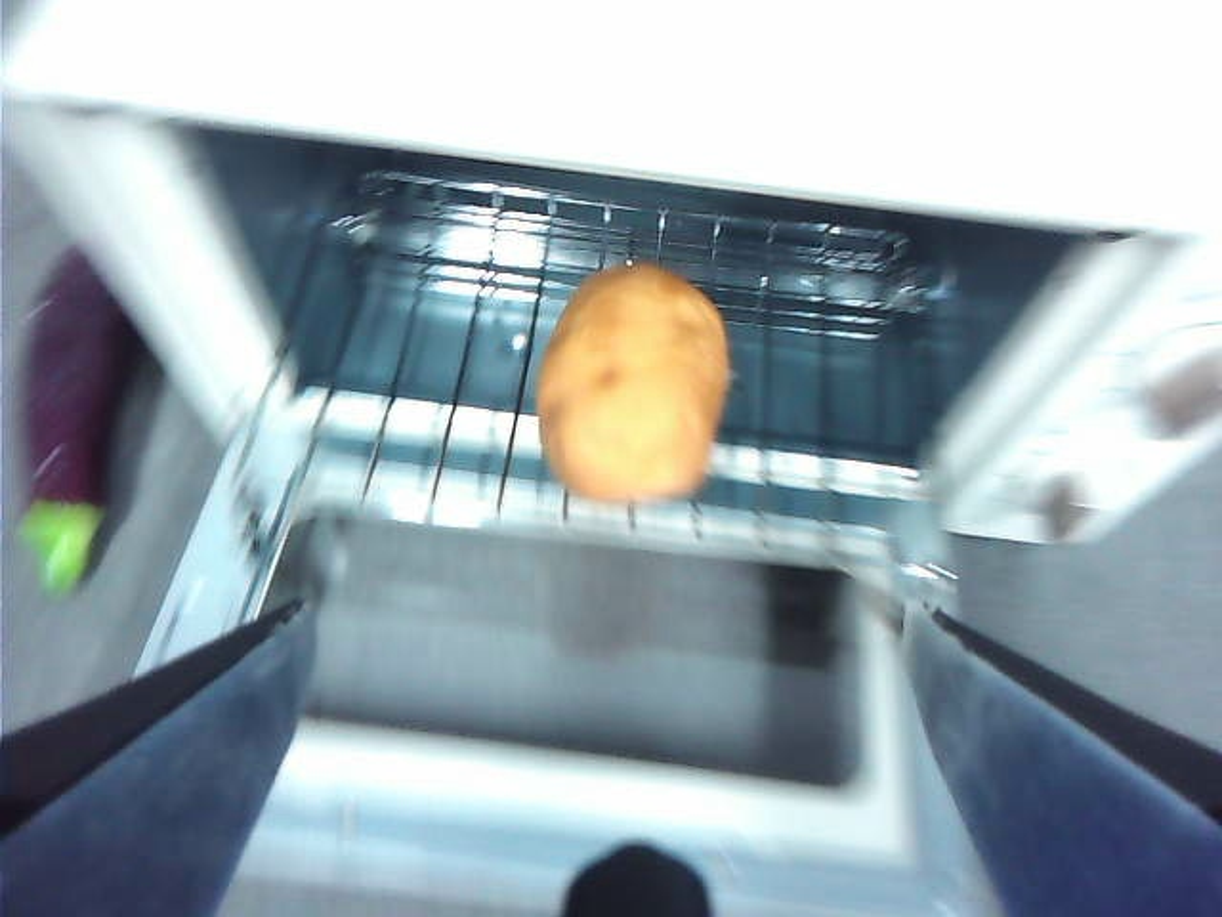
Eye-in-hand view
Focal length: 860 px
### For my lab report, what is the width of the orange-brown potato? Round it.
6 cm

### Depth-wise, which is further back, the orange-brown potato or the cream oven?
the orange-brown potato

